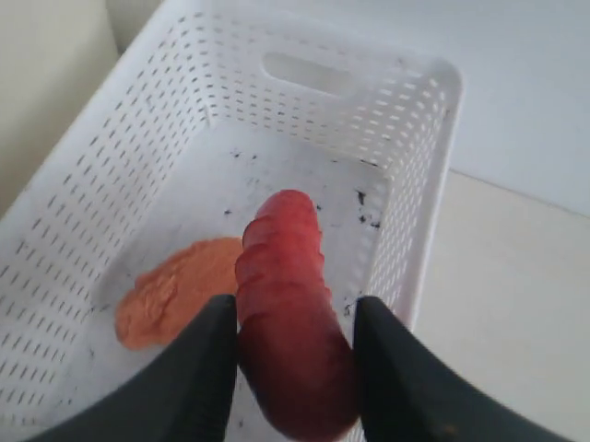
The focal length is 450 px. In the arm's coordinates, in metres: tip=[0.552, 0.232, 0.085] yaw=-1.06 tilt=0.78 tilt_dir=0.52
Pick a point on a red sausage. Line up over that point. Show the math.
Red sausage: pixel (283, 267)
Spot straight below the gripper: (298, 330)
Gap right in the image ≈ -0.004 m
Gap up in the image ≈ 0.014 m
Image right, in the arm's axes = (cos(yaw), sin(yaw)) = (cos(-1.06), sin(-1.06)) = (0.489, -0.872)
Image up, in the arm's axes = (-sin(yaw), cos(yaw)) = (0.872, 0.489)
Move = gap right * image right + gap up * image up = -0.004 * (0.489, -0.872) + 0.014 * (0.872, 0.489) = (0.010, 0.010) m
Target = tip + move = (0.552, 0.232) + (0.010, 0.010) = (0.562, 0.242) m
Distance to move = sqrt(0.010^2 + 0.010^2) = 0.014 m
Lined up before the move (within 0.02 m)? 0.014 < 0.02, so yes
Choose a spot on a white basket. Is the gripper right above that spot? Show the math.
White basket: pixel (425, 128)
Spot straight below the gripper: (298, 330)
Gap right in the image ≈ 0.064 m
Gap up in the image ≈ 0.105 m
Image right, in the arm's axes = (cos(yaw), sin(yaw)) = (cos(-1.06), sin(-1.06)) = (0.489, -0.872)
Image up, in the arm's axes = (-sin(yaw), cos(yaw)) = (0.872, 0.489)
Move = gap right * image right + gap up * image up = 0.064 * (0.489, -0.872) + 0.105 * (0.872, 0.489) = (0.123, -0.004) m
Target = tip + move = (0.552, 0.232) + (0.123, -0.004) = (0.675, 0.228) m
Distance to move = sqrt(0.123^2 + (-0.004)^2) = 0.123 m
Lined up (within 0.02 m)? 0.123 >= 0.02, so no
